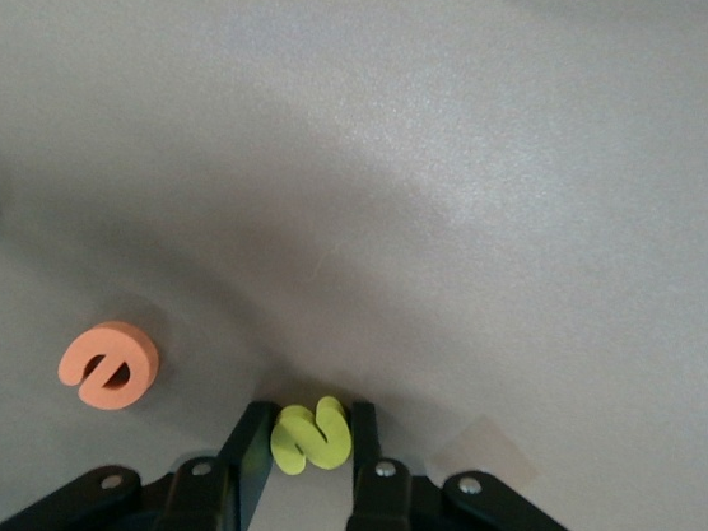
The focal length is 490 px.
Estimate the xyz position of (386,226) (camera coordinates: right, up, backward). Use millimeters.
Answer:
(10, 12, -149)

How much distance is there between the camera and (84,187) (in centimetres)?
14.3

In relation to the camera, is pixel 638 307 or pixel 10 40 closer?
pixel 10 40

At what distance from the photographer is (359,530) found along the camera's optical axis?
0.299 feet

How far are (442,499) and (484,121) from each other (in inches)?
4.03

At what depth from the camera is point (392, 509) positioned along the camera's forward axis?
0.102 m

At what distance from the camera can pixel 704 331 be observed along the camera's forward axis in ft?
0.523

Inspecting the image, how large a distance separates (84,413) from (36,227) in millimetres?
60

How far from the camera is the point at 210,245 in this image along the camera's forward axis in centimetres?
14.7

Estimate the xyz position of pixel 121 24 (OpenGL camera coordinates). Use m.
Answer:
(-0.066, 0.068, -0.135)

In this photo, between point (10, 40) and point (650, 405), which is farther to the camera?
point (650, 405)

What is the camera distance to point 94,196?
143mm

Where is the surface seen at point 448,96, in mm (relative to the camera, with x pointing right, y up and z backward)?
(28, 49, -143)

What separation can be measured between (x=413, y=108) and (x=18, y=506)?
179 millimetres

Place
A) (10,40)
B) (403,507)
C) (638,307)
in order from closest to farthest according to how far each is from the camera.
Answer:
(403,507) → (10,40) → (638,307)

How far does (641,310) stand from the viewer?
0.157 meters

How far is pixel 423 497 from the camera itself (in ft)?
0.377

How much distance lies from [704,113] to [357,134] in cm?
10.5

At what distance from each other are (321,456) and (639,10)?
0.533ft

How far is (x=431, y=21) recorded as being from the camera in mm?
139

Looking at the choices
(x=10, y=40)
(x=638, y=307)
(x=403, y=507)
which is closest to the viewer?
(x=403, y=507)

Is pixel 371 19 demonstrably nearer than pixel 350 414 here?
Yes

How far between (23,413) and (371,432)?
4.36 inches
